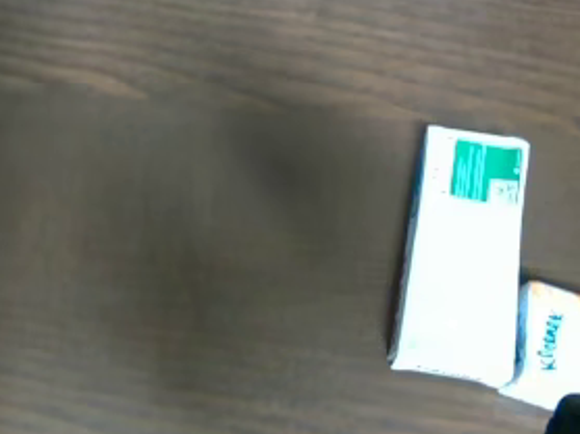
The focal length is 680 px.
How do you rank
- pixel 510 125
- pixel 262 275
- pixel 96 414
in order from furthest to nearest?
pixel 510 125 > pixel 262 275 > pixel 96 414

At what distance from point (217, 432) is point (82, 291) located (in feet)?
0.31

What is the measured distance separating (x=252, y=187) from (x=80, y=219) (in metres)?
0.09

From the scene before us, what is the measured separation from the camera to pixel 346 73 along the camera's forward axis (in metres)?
0.39

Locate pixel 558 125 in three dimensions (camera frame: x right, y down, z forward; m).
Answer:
(0.147, -0.051, 0.388)

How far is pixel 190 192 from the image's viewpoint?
1.152ft

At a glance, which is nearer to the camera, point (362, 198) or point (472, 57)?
point (362, 198)

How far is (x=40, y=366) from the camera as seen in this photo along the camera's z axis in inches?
12.26

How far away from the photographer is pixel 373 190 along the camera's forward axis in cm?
36.2

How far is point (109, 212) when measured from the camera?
342mm

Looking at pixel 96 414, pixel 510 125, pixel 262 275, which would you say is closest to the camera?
pixel 96 414

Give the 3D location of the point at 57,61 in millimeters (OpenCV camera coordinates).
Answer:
(-133, -89, 371)

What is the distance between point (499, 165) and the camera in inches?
13.61

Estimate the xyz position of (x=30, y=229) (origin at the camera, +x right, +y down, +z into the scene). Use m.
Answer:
(-0.133, 0.006, 0.334)

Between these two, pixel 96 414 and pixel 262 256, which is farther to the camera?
pixel 262 256

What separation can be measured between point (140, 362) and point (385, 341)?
0.387ft

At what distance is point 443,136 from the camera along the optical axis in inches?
13.85

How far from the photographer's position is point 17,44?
0.37 metres

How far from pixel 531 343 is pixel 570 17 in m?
0.21

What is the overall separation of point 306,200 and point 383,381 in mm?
97

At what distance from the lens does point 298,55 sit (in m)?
0.39

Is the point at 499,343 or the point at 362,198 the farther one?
the point at 362,198

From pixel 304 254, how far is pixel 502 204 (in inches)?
3.88
